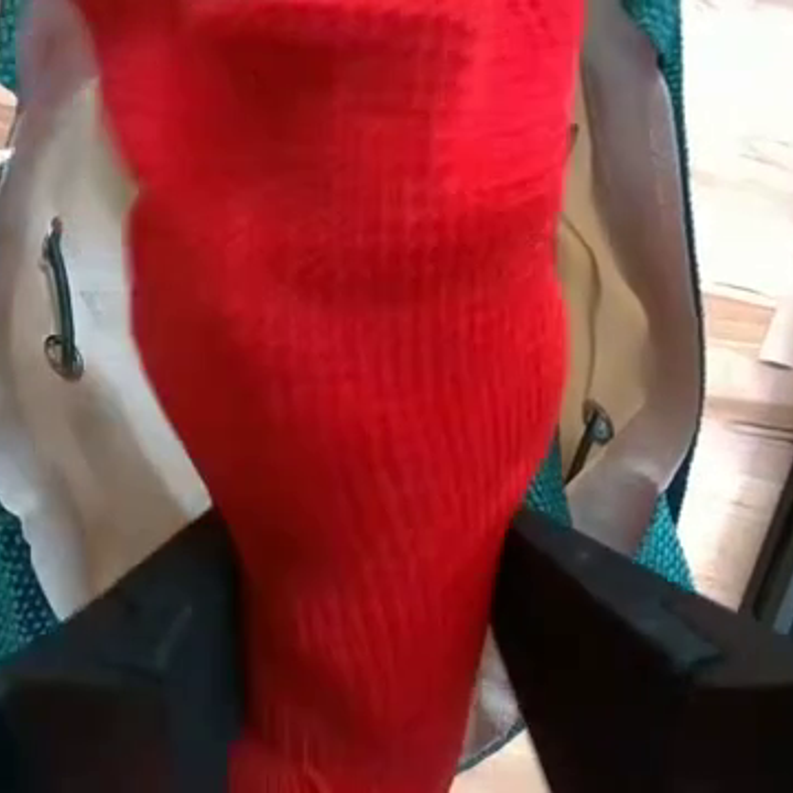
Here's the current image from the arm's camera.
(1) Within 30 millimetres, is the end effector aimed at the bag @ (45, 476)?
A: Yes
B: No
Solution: B
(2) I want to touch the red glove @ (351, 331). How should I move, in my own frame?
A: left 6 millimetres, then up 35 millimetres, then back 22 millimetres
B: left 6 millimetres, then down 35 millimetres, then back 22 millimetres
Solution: A
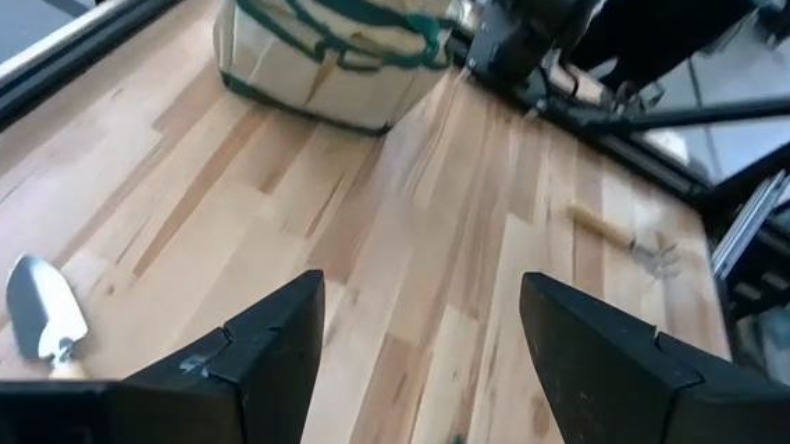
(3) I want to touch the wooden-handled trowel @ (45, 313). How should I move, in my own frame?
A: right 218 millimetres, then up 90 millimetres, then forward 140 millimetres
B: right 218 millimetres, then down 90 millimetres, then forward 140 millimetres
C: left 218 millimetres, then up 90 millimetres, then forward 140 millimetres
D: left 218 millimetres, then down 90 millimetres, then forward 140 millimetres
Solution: D
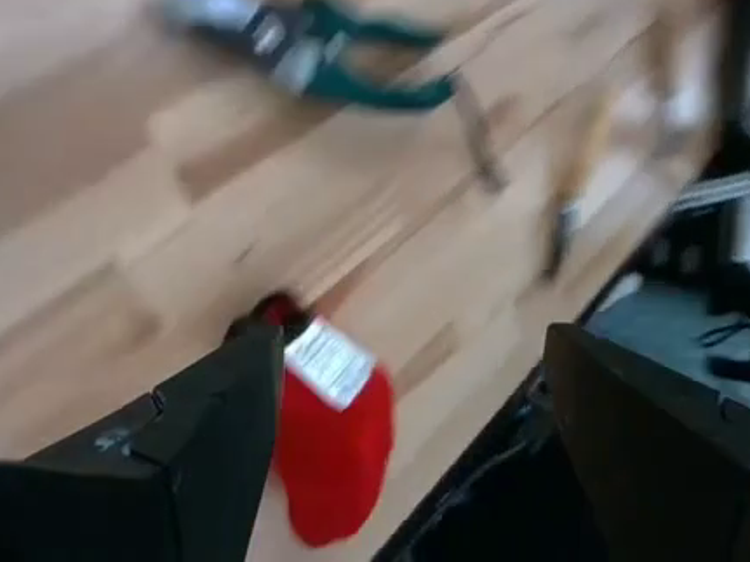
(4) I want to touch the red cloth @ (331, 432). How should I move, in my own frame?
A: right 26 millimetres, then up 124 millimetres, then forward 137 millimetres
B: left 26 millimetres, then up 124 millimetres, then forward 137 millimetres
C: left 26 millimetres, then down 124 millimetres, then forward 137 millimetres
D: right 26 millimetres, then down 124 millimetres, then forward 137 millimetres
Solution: C
